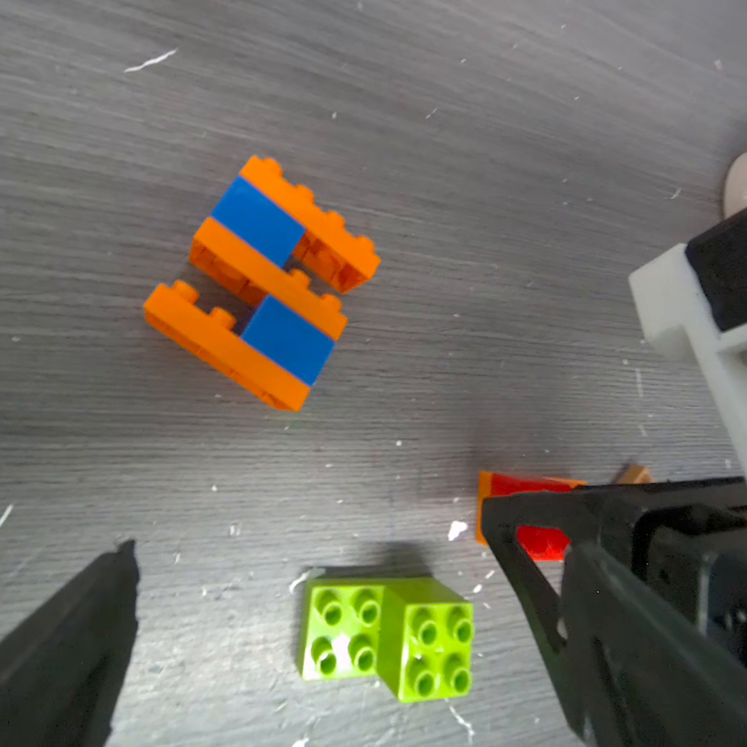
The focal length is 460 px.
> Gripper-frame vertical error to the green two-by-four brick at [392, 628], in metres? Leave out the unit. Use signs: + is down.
0.097
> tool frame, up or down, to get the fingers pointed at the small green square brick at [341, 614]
down
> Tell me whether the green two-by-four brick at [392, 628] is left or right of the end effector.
right
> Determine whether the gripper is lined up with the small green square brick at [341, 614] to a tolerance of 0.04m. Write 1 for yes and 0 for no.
0
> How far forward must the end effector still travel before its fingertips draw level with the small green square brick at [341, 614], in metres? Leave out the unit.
0.052
